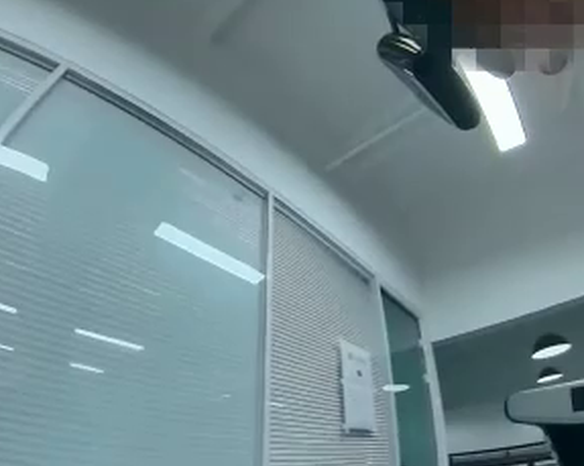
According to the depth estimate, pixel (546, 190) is 2.58 m from the camera.
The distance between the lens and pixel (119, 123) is 1.12 m.
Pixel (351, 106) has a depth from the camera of 2.53 m.
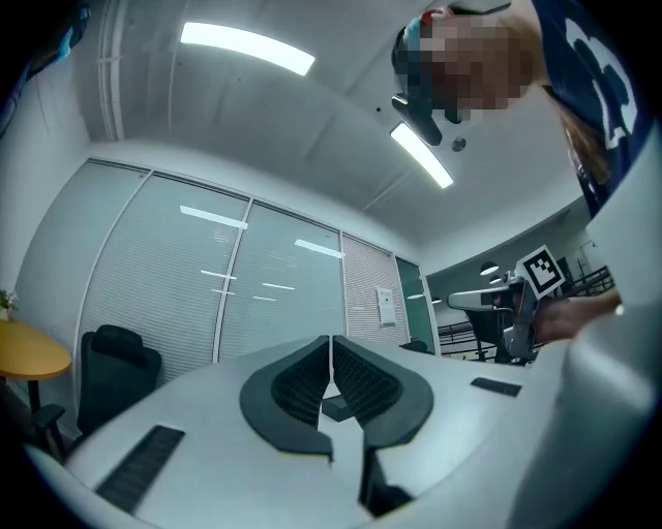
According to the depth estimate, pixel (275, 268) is 1.29 m from the camera.
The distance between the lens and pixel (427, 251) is 2.92 m.
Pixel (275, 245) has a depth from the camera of 1.36 m.
